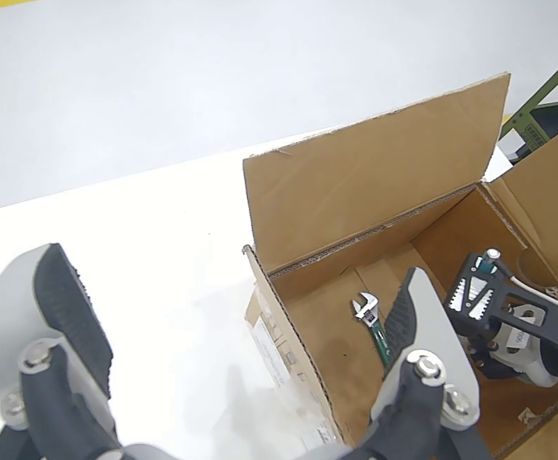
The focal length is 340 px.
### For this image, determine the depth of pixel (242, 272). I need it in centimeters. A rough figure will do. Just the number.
49

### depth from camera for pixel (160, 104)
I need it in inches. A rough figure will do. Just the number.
55

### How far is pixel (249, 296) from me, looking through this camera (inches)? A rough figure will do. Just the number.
19

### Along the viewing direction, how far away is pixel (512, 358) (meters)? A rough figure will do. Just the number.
0.32

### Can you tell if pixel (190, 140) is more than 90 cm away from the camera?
yes

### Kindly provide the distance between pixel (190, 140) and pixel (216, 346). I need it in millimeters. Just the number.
1089

